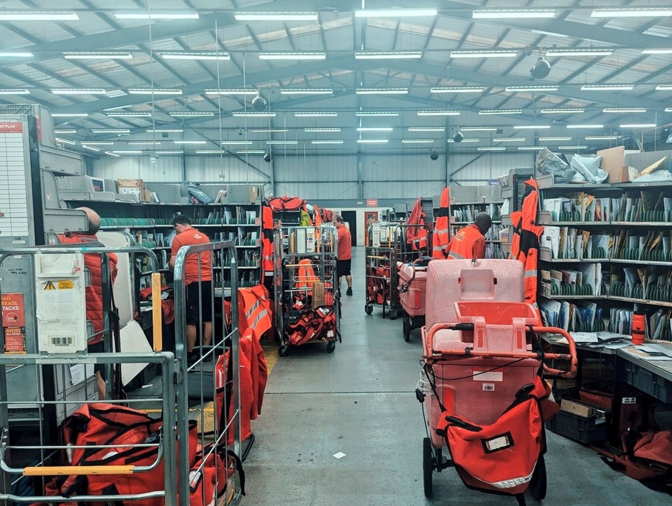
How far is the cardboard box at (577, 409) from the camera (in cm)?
328.5
